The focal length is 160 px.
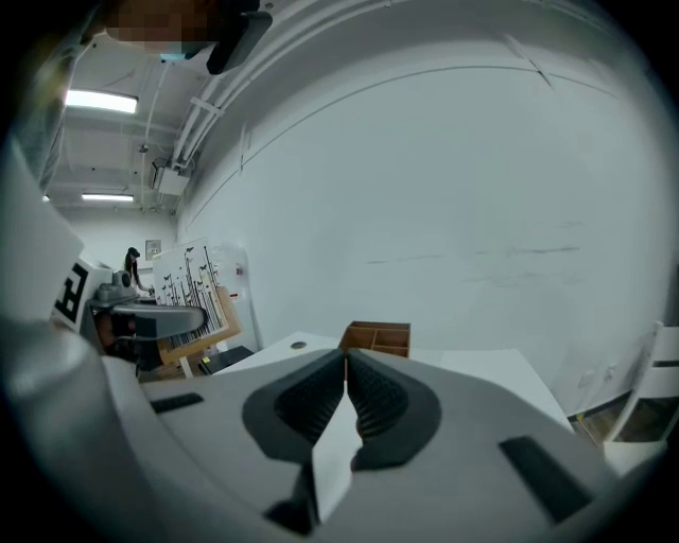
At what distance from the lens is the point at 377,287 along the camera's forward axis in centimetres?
76.4

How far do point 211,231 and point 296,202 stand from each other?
167.7 cm

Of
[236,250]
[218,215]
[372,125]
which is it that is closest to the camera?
[372,125]

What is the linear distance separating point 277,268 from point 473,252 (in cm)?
115.2

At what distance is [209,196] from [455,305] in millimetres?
3041

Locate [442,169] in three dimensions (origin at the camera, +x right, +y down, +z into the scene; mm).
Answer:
(450, -446, 577)

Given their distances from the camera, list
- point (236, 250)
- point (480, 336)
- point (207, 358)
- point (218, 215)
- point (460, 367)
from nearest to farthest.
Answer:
point (460, 367) < point (480, 336) < point (207, 358) < point (236, 250) < point (218, 215)

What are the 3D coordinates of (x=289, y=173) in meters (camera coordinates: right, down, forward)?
(-0.378, -0.685, 1.017)

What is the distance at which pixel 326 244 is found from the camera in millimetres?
892

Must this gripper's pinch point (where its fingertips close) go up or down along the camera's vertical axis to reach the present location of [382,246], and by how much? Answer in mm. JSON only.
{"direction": "up", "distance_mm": 159}

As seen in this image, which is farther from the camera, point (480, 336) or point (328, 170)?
point (328, 170)

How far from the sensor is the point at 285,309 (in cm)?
109.2

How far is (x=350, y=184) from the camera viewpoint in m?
0.799

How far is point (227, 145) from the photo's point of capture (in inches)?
64.23

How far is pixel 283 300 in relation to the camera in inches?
43.17

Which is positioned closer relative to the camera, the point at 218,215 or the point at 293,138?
the point at 293,138

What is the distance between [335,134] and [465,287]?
1099 millimetres

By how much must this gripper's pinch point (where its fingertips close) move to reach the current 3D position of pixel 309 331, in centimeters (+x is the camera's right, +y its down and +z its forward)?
(-20.7, 35.6, 89.1)

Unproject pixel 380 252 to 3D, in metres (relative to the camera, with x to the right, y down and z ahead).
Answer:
(0.182, -0.077, 0.747)

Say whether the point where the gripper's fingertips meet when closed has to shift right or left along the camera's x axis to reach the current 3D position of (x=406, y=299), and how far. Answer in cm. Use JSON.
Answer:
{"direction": "right", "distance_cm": 30.4}

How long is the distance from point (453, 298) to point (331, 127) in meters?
1.192

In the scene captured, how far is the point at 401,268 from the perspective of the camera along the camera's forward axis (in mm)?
703

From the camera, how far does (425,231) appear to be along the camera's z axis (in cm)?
64.1

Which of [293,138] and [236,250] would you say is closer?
[293,138]

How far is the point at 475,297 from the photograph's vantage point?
0.550 m

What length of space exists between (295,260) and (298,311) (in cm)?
33.9

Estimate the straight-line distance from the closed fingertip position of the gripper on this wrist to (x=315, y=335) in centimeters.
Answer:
64.8
